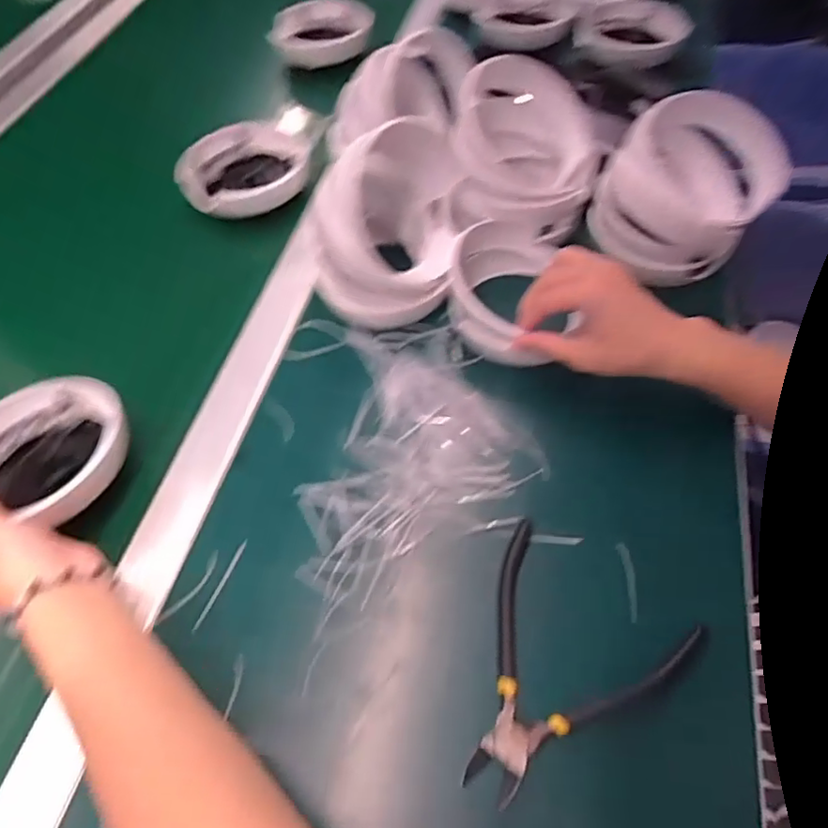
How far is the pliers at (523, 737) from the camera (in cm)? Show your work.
Opposite edges: (526, 519), (499, 808)
Actual size parallel to the image plane ≈ 16.4 cm
Size in pixels = √((526 − 499)² + (808 − 519)²) = 290 px
Focal length ≈ 610 px
Depth = focal length × actual size / size in pixels = 610 × 16.4 / 290 = 34.5 cm
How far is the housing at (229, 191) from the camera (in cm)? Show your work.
Opposite edges: (174, 170), (309, 170)
Actual size parallel to the image plane ≈ 13.2 cm
Size in pixels = 309 − 174 = 135 px
Depth = focal length × actual size / size in pixels = 610 × 13.2 / 135 = 59.6 cm
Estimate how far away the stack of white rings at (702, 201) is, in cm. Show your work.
Opposite edges: (749, 103), (615, 259)
Actual size parallel to the image plane ≈ 17.1 cm
Size in pixels = √((749 − 615)² + (259 − 103)²) = 206 px
Depth = focal length × actual size / size in pixels = 610 × 17.1 / 206 = 50.6 cm
